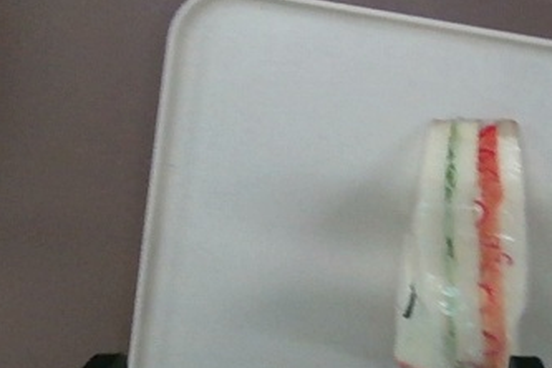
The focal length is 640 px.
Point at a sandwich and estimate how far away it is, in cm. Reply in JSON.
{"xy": [463, 257], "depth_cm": 31.6}
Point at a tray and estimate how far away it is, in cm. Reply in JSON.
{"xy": [267, 216], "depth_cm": 36.5}
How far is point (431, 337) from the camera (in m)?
0.320
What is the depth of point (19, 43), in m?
0.362
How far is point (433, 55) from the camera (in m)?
0.348
